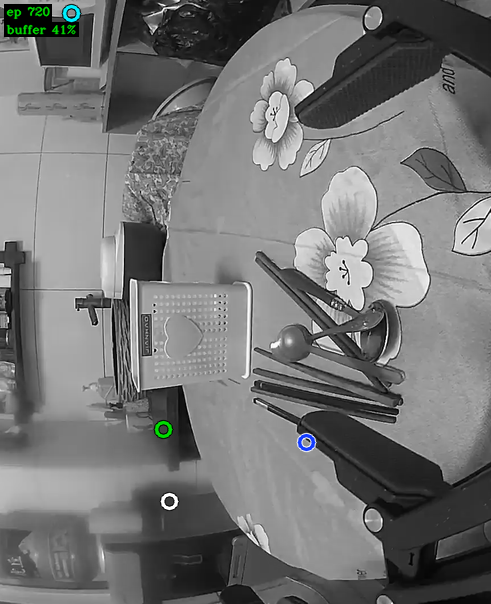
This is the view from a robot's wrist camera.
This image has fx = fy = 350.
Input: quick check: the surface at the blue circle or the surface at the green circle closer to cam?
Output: That's the surface at the blue circle.
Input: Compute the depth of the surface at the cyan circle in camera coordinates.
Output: 60.4 cm or so.
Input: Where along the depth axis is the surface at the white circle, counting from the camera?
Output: The surface at the white circle sits about 112.0 cm away.
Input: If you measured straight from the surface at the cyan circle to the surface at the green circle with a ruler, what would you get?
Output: Straight line: 132.9 cm.
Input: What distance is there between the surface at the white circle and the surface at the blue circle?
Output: Just about 101.8 cm.
